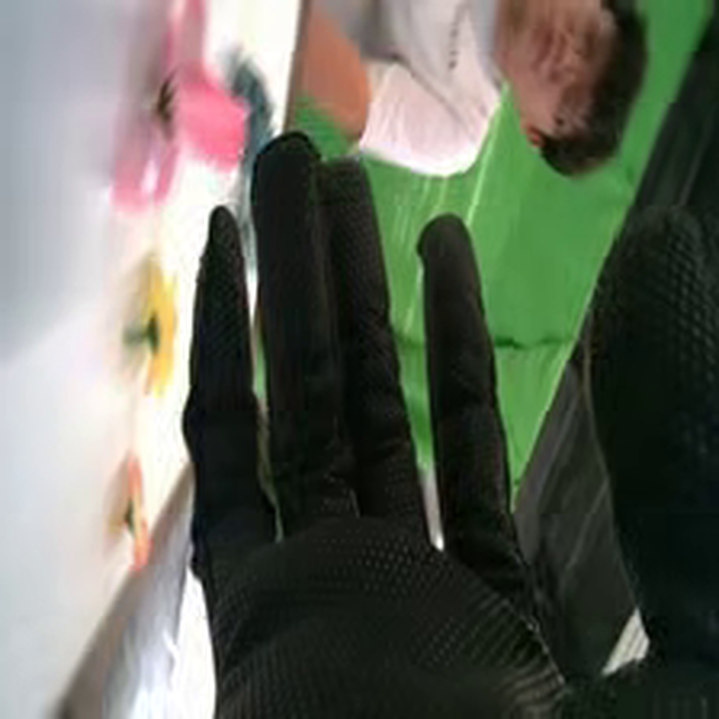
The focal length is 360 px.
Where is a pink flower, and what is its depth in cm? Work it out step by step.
Position in the image: (190, 110)
Opposite edges: (153, 99), (242, 135)
Size in the image = √((242 - 153)² + (135 - 99)²) = 96 px
Real size ≈ 4.2 cm
Depth = focal length × real size / size in the image = 360 × 4.2 / 96 = 15.8 cm
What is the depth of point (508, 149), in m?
1.226
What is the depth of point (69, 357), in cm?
14.8
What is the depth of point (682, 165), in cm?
190.3
